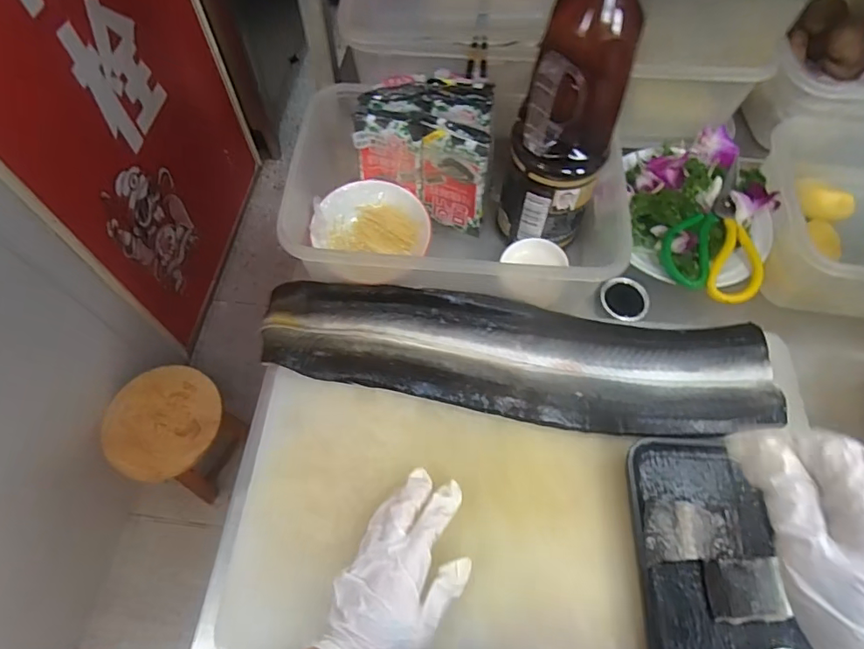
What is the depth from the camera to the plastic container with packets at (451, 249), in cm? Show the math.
Opposite edges: (286, 175), (630, 217)
Real span across the view ~ 38.6 cm
Apparent span = sqrt((630 - 286)**2 + (217 - 175)**2) = 347 px
Focal length ~ 520 px
Depth = focal length * real span / apparent span = 520 * 38.6 / 347 = 57.8 cm
